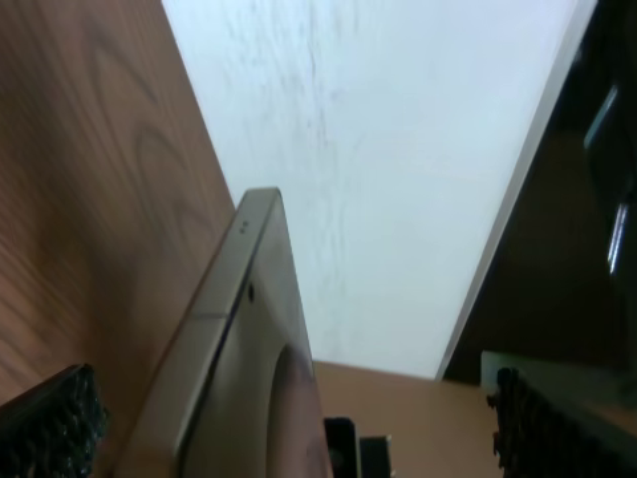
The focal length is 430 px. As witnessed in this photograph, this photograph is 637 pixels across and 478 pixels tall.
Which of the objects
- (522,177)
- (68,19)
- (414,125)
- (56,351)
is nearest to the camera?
(68,19)

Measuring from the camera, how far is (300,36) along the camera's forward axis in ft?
1.317

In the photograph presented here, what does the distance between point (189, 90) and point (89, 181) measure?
0.179 metres

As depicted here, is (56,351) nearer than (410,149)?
Yes

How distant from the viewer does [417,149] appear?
1.580 ft

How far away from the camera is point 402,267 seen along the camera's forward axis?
2.209 feet

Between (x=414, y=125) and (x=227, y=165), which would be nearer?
(x=414, y=125)

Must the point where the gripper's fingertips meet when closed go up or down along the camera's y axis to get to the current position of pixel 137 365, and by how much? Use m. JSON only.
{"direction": "down", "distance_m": 0.097}

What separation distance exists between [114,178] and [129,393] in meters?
0.221

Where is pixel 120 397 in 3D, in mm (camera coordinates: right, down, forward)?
(-195, 156, 417)

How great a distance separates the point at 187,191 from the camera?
49.4 cm

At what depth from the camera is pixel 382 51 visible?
397 millimetres

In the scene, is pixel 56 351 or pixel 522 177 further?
pixel 522 177

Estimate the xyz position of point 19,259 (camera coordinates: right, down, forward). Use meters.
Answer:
(-0.201, 0.014, 0.283)

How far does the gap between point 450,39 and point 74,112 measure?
31.2 centimetres

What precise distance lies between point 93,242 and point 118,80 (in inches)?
5.36

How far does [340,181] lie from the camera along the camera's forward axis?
54.8cm

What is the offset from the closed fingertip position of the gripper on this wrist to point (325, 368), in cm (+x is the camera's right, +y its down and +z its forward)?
(2.0, 27.7, 94.0)

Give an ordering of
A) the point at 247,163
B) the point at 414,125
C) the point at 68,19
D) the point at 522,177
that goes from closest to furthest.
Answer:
the point at 68,19 → the point at 414,125 → the point at 522,177 → the point at 247,163

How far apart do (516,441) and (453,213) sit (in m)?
0.488

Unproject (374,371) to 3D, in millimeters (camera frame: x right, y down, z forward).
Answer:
(132, 311, 1017)

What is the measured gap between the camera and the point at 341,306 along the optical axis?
81.8cm

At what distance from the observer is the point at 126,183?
383 mm

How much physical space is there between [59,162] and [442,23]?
32.5cm

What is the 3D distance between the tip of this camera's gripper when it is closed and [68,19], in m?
0.324

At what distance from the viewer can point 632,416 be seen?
90.4 centimetres

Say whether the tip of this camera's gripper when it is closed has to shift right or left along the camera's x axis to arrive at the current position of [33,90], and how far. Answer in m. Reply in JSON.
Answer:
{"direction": "left", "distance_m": 0.183}
